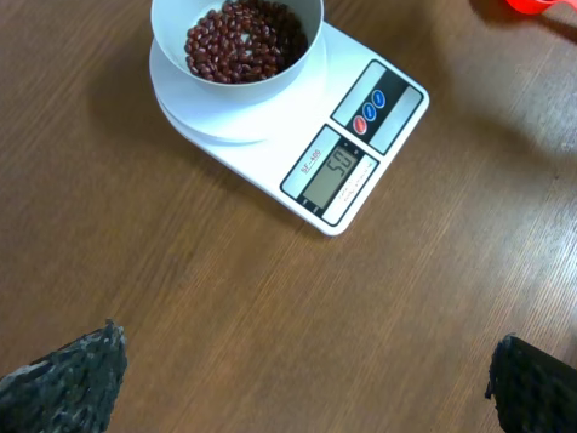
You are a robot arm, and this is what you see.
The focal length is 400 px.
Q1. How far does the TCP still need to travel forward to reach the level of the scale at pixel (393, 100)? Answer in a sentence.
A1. Along the gripper's pointing direction, the scale at pixel (393, 100) lies ahead of the fingertips by 27.3 centimetres.

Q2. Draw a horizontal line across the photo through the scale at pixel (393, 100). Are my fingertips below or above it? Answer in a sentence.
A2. In the photo, the fingertips are below the scale at pixel (393, 100).

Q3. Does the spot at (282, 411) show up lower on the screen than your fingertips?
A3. Yes.

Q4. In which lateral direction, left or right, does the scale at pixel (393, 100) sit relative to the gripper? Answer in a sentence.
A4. Relative to the gripper, the scale at pixel (393, 100) is on the right.

